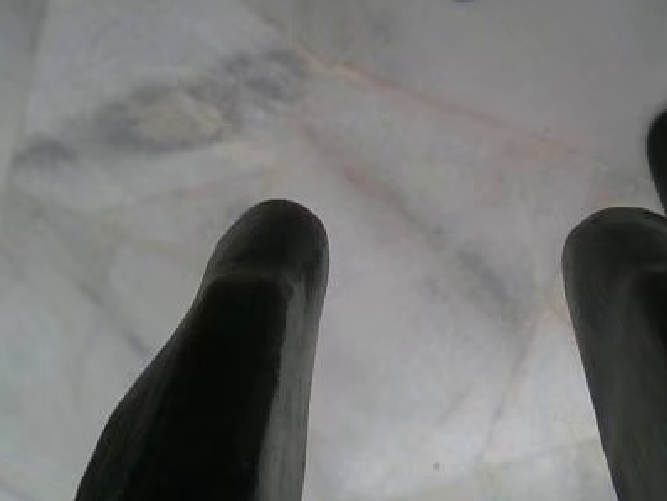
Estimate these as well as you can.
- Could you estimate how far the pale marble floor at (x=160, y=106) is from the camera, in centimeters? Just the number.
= 72.1
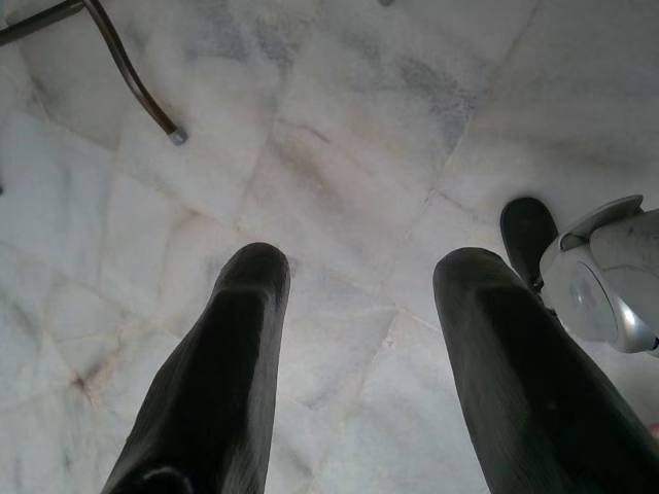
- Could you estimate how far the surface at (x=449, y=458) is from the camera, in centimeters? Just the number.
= 68.1
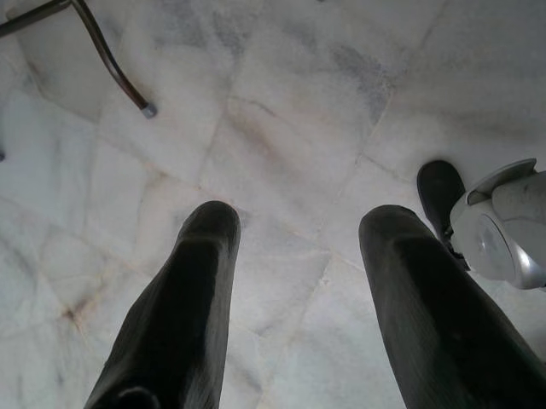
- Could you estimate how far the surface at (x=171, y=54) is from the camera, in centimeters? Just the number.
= 69.8
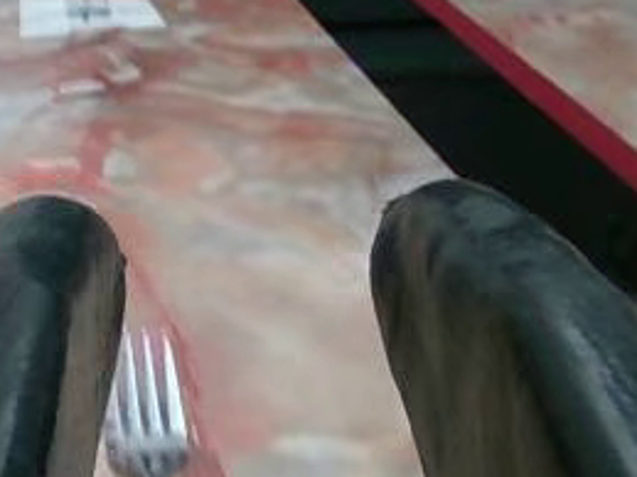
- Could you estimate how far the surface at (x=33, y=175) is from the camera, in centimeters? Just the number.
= 47.1
